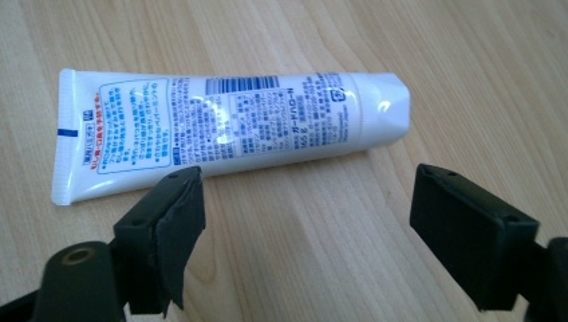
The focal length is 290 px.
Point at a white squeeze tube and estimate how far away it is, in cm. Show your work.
Position in the image: (149, 125)
Edges: (58, 137), (393, 140)
Span in pixels = √((393 − 58)² + (140 − 137)²) = 335 px
Real span ≈ 15.1 cm
Depth = focal length × real span ÷ span in pixels = 290 × 15.1 ÷ 335 = 13.1 cm
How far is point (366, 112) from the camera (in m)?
0.13
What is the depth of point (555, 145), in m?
0.20
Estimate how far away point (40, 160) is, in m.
0.13
